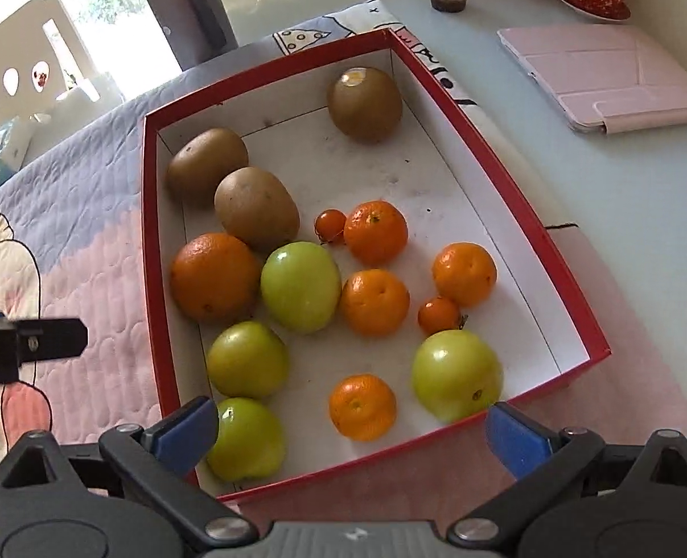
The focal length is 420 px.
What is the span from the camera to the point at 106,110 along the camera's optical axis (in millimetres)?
487

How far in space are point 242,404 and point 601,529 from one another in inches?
7.82

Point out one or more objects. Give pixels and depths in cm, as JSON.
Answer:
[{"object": "mandarin", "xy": [362, 406], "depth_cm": 21.8}, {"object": "pink tablet case", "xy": [604, 75], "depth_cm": 36.7}, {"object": "green apple", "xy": [245, 439], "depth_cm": 20.9}, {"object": "red box", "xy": [147, 217], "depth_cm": 26.4}]

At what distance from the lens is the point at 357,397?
22.0 cm

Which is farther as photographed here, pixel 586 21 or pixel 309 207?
pixel 586 21

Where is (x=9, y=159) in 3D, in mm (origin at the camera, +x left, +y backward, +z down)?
(475, -450, -178)

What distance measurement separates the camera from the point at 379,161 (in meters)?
0.328

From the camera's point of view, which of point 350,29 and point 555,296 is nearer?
point 555,296

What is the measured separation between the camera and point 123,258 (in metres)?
0.329

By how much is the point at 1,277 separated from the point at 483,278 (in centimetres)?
46.5

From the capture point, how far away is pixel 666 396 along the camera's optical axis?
0.209 m

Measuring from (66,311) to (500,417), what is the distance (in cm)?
35.3

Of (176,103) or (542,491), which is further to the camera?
(176,103)

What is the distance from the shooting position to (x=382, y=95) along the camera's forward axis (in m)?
0.306

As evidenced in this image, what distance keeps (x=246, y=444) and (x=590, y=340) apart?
18.6 cm

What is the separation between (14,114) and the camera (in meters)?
0.572

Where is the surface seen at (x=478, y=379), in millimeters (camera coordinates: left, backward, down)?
(-67, -200, 49)

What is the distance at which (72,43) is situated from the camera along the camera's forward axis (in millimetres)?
548
